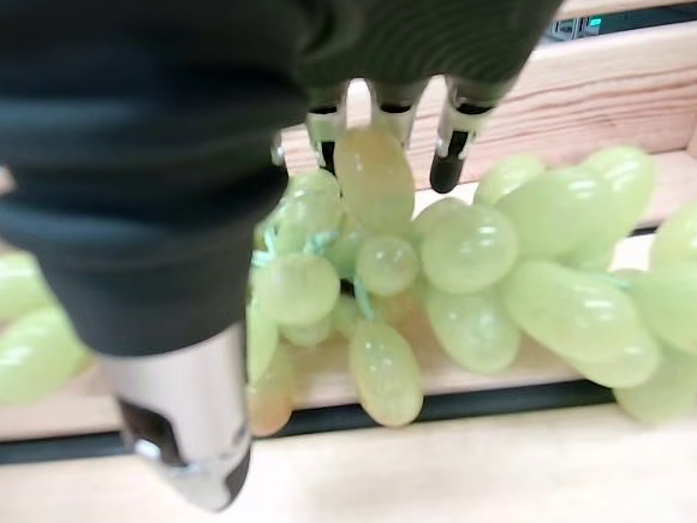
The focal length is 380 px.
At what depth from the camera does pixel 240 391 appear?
0.237ft

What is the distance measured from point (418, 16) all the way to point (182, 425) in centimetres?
8.3

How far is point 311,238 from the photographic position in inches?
5.28

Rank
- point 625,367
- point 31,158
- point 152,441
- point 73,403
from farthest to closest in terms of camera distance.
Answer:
1. point 73,403
2. point 625,367
3. point 152,441
4. point 31,158

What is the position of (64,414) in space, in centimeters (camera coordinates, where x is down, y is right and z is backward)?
(6.9, -12.8, -16.3)

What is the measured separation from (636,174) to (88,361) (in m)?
0.201

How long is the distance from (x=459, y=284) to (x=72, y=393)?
0.177m

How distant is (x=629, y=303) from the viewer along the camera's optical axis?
107mm

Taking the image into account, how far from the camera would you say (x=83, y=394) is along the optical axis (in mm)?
166

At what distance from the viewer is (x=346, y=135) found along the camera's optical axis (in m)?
0.136

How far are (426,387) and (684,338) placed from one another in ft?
0.274

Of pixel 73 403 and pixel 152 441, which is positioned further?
pixel 73 403

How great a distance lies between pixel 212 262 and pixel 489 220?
3.05 inches

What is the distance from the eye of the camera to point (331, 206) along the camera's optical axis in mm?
136

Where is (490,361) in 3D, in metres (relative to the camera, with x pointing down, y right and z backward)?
(0.033, 0.046, -0.124)

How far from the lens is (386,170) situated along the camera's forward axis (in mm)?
128

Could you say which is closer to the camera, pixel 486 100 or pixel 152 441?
pixel 152 441

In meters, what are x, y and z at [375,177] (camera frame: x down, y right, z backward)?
(-0.027, 0.009, -0.128)

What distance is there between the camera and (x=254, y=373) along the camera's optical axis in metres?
0.134

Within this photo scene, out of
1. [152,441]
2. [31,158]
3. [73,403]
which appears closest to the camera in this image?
[31,158]

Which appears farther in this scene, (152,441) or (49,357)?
(49,357)

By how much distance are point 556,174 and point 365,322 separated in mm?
77

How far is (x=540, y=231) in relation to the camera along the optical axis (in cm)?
11.6
